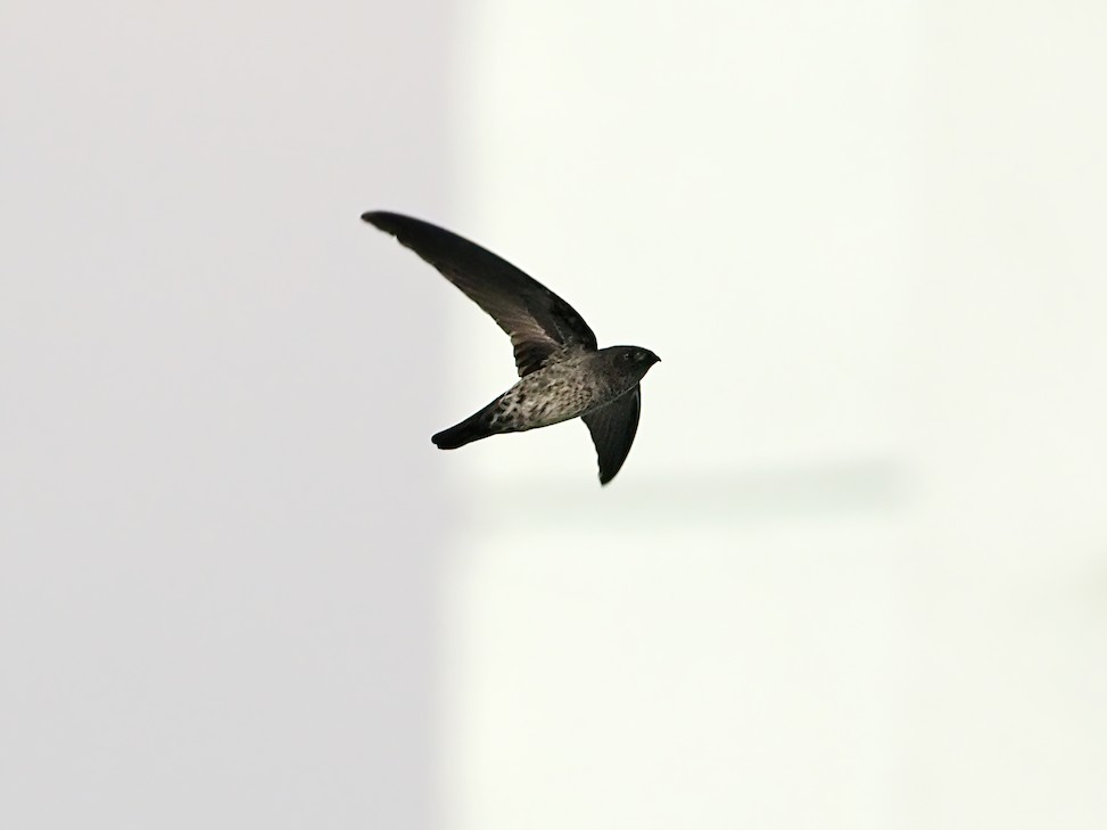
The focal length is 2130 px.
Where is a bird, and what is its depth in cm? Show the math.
Location: (535, 348)
Opposite edges: (394, 212), (628, 452)
Size in the image = √((628 − 394)² + (452 − 212)²) = 335 px
Physical size ≈ 12.5 cm
Depth = focal length × physical size / size in the image = 2130 × 12.5 / 335 = 79.5 cm
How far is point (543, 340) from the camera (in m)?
0.806
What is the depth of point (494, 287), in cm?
79.0
